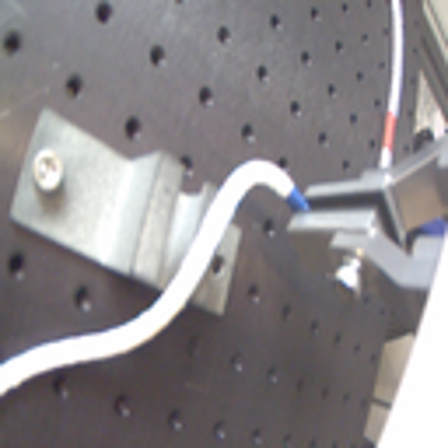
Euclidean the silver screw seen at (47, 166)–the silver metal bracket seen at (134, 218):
3.2 cm
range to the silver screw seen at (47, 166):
10.6 cm
